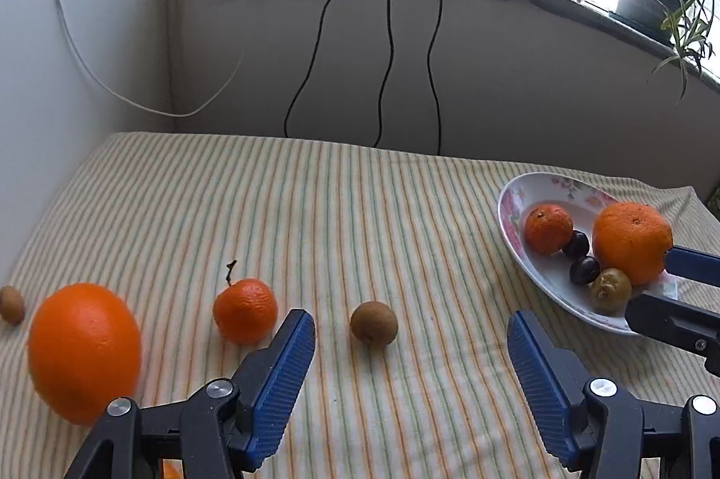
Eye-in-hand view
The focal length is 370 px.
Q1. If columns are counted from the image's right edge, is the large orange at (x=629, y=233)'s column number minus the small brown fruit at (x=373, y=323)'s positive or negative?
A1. negative

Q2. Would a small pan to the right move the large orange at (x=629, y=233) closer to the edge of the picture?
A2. no

